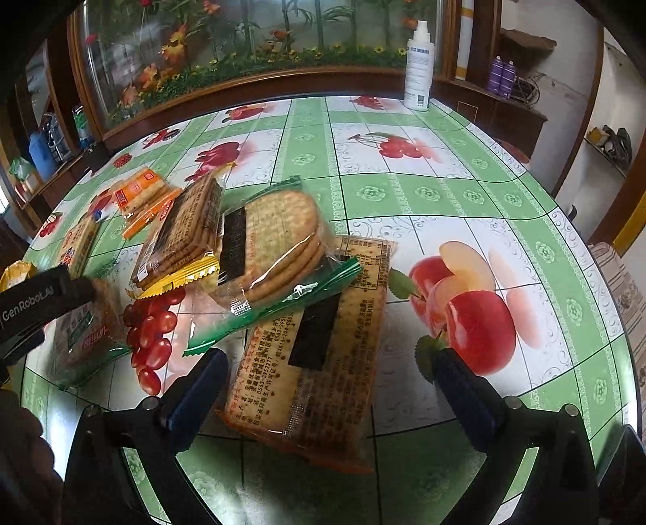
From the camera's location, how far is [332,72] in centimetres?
77.0

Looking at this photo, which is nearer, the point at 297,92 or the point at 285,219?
the point at 285,219

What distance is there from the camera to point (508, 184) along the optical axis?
198 mm

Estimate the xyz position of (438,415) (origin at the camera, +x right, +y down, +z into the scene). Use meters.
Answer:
(0.050, 0.063, 0.093)

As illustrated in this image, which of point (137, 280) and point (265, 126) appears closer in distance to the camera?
point (137, 280)

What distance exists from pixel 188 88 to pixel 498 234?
1.25m

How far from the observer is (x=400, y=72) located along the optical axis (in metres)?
0.77

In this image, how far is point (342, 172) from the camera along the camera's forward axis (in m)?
0.20

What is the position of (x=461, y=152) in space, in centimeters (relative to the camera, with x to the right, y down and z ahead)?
(15.7, -14.9, 23.8)

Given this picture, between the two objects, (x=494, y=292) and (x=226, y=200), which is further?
(x=226, y=200)

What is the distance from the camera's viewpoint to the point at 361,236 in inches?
6.21

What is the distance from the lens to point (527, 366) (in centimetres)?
10.1

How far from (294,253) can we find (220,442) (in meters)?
0.10

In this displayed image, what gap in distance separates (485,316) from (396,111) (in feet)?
1.15

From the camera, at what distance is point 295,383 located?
89 millimetres

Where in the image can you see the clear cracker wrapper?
(283, 259)

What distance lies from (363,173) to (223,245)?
0.14 metres

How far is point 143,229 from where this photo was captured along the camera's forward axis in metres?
0.18
